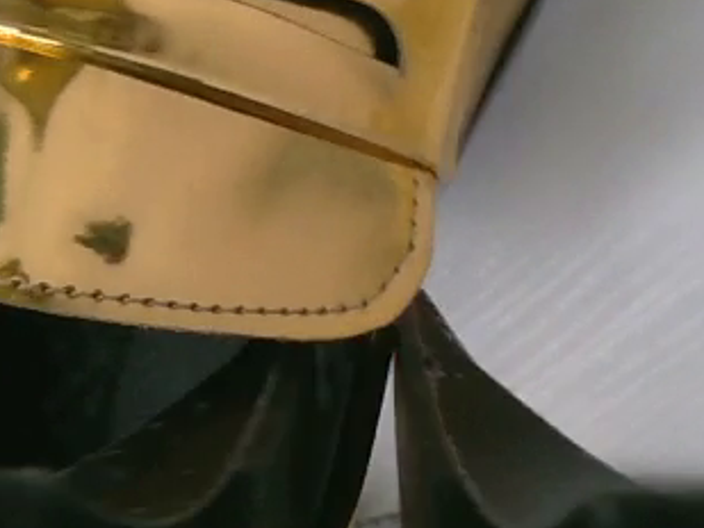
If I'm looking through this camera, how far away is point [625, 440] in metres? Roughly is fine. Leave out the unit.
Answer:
0.21
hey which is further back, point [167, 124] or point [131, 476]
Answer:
point [167, 124]
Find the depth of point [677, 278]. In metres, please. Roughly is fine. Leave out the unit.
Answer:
0.20
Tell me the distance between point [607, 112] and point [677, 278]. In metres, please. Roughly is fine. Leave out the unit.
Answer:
0.04
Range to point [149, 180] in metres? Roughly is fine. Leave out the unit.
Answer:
0.10
